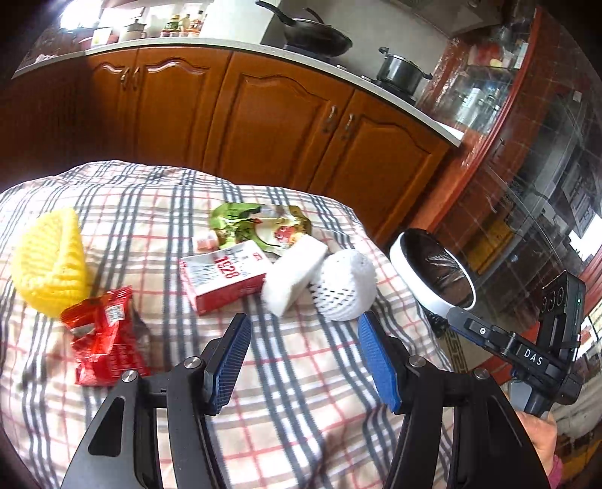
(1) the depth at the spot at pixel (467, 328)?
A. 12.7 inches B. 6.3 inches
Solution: B.
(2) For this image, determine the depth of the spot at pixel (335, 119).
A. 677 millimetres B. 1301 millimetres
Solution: A.
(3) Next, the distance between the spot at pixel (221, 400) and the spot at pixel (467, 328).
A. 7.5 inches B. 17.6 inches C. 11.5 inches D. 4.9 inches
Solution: A.
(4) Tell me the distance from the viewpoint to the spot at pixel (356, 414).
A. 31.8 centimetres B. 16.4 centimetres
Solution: B.
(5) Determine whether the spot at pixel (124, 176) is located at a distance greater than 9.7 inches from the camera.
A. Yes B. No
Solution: A.
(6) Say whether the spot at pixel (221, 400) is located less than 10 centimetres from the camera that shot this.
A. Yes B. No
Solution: A.
